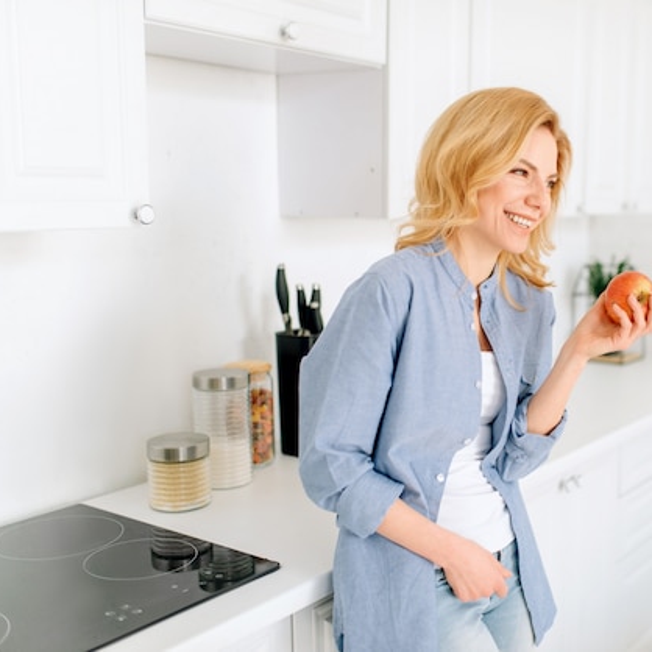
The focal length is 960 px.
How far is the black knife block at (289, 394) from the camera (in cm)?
195.8
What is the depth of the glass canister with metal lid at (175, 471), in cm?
165.4
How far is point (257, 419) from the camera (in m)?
1.91
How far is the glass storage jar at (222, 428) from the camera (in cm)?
180.9
